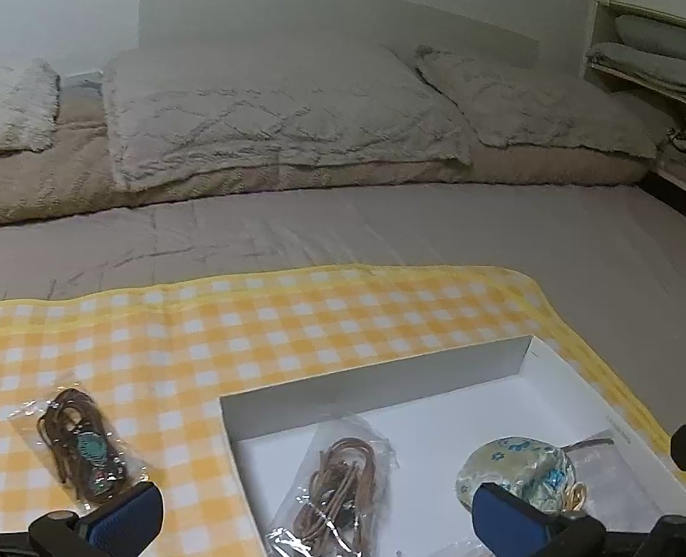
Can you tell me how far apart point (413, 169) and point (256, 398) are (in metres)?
0.694

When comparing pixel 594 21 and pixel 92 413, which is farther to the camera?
pixel 594 21

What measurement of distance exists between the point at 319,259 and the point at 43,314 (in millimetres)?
346

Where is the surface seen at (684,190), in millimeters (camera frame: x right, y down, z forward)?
(1039, -333, 1151)

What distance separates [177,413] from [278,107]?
0.639 m

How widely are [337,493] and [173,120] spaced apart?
26.88 inches

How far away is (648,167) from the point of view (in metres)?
1.213

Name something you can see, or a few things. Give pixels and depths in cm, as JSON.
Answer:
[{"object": "yellow checked cloth", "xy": [4, 359], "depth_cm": 37.8}, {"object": "teal pendant", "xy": [83, 453], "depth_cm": 30.0}, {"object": "white box", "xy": [376, 381], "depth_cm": 37.9}]

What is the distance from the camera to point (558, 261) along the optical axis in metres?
0.727

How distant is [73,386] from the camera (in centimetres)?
36.9

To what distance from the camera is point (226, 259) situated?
23.19 inches

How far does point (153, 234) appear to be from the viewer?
25.17 inches

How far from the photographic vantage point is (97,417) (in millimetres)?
332

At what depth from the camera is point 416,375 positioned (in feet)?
1.298

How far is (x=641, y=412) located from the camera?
1.419 feet

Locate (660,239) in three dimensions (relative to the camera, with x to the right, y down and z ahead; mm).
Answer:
(736, -130, 917)

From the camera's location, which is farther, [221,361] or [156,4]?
[156,4]

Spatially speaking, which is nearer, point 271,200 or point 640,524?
point 640,524
